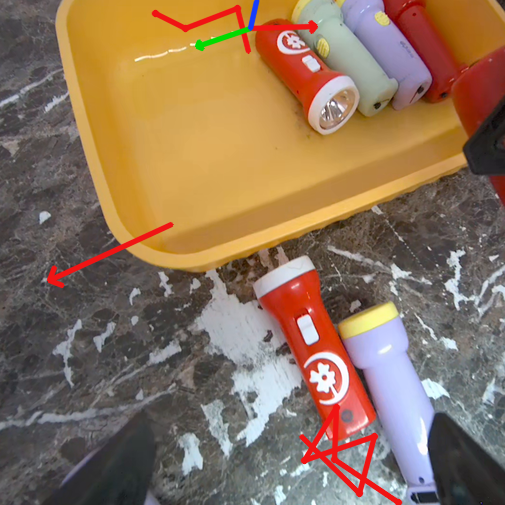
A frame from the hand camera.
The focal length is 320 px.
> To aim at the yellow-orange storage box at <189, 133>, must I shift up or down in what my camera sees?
up
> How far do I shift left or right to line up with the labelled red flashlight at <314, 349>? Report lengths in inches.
right: 0.6 inches
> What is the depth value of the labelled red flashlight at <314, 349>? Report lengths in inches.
about 8.6 inches
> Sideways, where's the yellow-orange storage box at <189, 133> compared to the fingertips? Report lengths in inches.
left: 3.7 inches
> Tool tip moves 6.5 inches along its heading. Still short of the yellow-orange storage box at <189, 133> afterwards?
yes
